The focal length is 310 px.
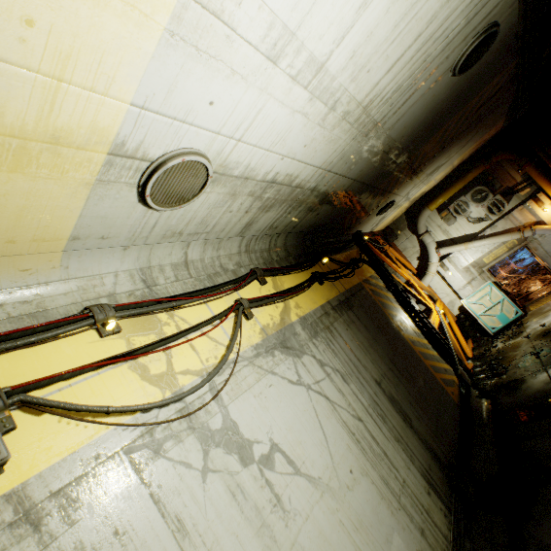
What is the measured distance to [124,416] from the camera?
3.07 m

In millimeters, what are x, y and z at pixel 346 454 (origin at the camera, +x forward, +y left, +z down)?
(4623, -1087, 2726)

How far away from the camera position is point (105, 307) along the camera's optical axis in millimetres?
3538

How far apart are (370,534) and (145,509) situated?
3.06 m

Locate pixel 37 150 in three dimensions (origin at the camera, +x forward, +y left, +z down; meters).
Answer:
(2.31, 1.68, -0.88)

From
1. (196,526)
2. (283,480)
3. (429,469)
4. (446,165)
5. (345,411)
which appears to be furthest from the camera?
(446,165)

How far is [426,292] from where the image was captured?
16.0 m

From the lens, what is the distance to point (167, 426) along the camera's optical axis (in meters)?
3.26

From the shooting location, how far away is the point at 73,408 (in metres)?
2.74

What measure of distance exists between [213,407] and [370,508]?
276cm

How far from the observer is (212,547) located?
2.83 meters

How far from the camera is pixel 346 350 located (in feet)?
21.3

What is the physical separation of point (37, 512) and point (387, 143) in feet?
23.6

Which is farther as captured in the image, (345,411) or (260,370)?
(345,411)

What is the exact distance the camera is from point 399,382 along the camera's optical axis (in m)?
7.14

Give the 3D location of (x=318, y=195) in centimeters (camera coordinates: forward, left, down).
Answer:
(642, -90, -164)

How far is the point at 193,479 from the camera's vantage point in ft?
10.2

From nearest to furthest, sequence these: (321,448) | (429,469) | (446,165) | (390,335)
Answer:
(321,448)
(429,469)
(390,335)
(446,165)

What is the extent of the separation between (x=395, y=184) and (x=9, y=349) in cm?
979

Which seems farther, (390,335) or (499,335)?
(499,335)

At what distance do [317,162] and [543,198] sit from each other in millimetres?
13020

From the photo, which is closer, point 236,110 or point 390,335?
point 236,110

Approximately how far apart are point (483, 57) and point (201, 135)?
19.2 ft
